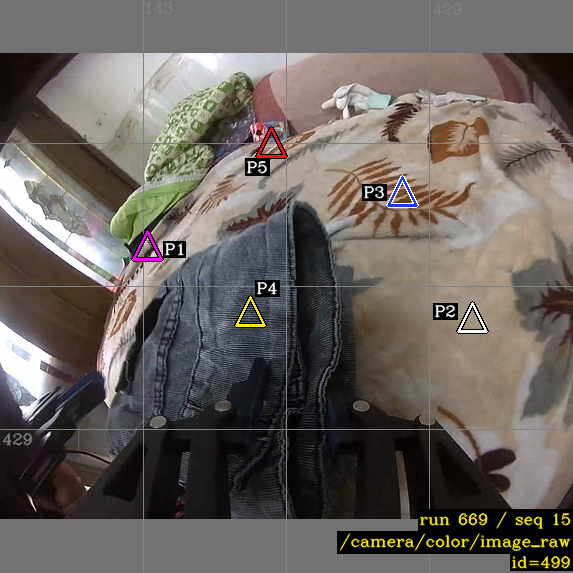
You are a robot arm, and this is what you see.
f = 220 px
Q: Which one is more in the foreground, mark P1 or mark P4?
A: Mark P4
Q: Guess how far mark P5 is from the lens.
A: 46.9 cm
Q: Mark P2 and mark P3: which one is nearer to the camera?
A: Mark P2
